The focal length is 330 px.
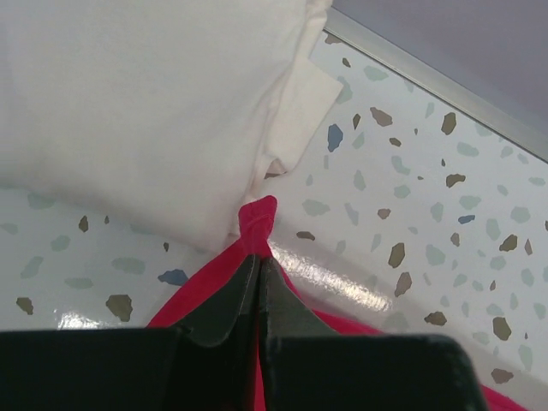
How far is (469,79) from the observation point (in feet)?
0.876

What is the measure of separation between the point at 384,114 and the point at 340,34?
73mm

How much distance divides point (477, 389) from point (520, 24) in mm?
268

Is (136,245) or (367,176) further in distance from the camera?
(367,176)

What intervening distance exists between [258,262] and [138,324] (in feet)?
0.436

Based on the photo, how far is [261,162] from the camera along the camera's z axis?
0.214 m

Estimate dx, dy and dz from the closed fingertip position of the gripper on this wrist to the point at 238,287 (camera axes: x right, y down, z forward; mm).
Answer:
(-5, 0, -44)

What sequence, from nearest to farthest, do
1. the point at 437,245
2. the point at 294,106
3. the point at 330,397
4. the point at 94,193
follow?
the point at 330,397, the point at 94,193, the point at 294,106, the point at 437,245

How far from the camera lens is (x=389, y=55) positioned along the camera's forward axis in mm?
272

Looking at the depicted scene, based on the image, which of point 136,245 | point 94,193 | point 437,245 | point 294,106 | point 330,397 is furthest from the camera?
point 437,245

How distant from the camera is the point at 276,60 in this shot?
0.225 metres

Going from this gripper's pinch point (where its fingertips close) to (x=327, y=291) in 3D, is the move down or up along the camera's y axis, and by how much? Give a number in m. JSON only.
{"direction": "down", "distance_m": 0.037}

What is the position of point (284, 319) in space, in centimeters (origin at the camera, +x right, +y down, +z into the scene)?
(0.1, 2.7, 8.0)

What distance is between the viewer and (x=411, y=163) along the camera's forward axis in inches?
10.48

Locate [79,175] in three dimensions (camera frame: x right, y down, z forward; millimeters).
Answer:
(-111, -18, 183)

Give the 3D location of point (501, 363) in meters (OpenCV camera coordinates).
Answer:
(0.182, 0.127, 0.271)

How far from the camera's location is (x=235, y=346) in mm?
61

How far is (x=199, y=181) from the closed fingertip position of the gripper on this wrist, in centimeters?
7.4

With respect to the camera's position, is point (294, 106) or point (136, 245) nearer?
point (136, 245)

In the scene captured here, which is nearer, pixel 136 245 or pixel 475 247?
pixel 136 245

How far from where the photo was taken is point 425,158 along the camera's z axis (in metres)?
0.269

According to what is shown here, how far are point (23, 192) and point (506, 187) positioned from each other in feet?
1.199

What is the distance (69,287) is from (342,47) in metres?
0.261

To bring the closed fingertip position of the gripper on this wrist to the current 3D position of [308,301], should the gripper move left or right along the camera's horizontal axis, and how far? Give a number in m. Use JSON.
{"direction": "right", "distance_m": 0.029}

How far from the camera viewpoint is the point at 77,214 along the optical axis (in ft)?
0.710

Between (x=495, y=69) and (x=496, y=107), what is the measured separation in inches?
1.54

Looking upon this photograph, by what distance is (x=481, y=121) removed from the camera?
0.283 m
